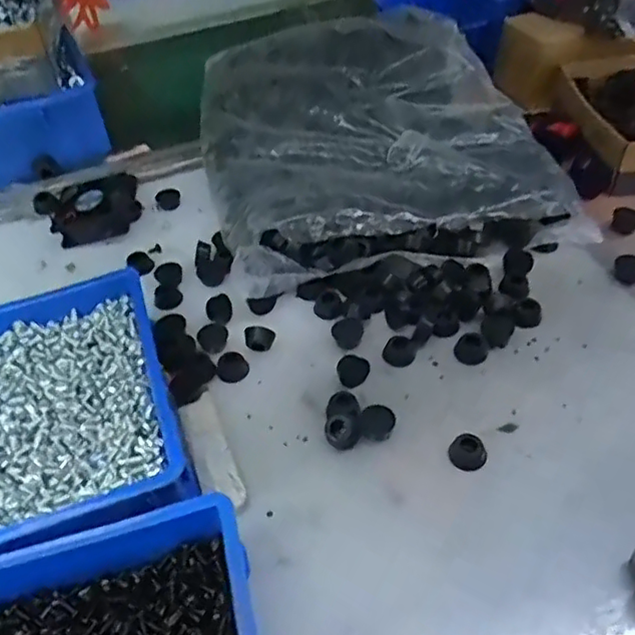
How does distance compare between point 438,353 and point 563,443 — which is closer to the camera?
point 563,443

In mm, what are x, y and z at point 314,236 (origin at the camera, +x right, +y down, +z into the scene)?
(-2, -65, 501)

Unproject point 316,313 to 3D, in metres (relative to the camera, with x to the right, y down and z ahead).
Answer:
(0.000, -0.003, 0.511)

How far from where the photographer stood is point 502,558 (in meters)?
0.377

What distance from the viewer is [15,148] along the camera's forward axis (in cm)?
63.5

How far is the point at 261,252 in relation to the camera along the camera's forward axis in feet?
1.643

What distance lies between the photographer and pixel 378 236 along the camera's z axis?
20.26 inches

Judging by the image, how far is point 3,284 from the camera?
56.0 cm

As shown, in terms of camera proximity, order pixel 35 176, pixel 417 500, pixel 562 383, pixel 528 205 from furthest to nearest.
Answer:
pixel 35 176, pixel 528 205, pixel 562 383, pixel 417 500

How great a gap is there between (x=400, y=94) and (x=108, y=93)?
435 millimetres

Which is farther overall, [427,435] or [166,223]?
[166,223]

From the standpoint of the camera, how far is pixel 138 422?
398 mm

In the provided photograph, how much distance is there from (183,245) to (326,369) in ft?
0.627

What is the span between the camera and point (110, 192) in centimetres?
60.6

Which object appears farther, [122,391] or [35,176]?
[35,176]

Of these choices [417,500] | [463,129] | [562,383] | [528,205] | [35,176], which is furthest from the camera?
[35,176]

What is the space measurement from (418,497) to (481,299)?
6.63 inches

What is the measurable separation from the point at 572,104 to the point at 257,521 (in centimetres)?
45.9

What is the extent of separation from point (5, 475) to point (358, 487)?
0.732 feet

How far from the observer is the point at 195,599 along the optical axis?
1.124 ft

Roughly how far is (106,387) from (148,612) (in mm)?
162

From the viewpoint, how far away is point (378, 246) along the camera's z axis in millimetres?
519

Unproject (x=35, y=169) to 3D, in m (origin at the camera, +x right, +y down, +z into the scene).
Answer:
(-0.301, -0.158, 0.663)
